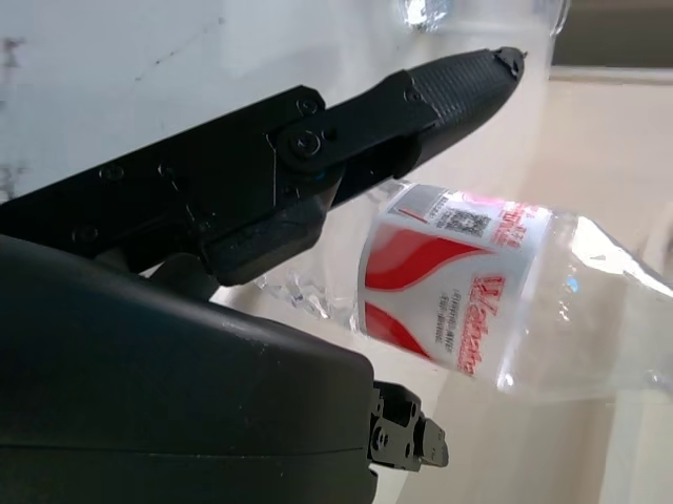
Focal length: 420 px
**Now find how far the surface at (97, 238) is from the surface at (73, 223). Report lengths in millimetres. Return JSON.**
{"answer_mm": 5}

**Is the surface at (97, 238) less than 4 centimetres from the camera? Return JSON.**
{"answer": false}

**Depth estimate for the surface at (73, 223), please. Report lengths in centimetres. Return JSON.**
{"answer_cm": 6.6}

